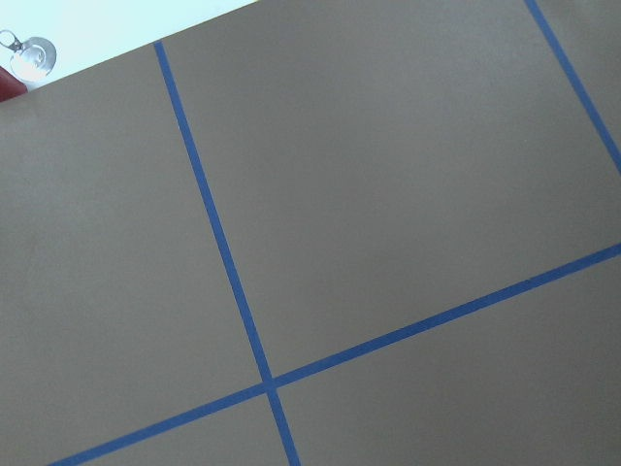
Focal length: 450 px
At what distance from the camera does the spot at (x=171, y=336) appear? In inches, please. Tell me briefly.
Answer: Roughly 17.6 inches from the viewpoint.
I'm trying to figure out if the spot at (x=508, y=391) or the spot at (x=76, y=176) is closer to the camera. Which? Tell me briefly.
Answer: Going with the spot at (x=508, y=391).
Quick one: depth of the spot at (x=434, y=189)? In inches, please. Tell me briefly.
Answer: About 17.8 inches.
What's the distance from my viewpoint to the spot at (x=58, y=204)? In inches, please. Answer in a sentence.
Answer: The spot at (x=58, y=204) sits about 19.0 inches away.
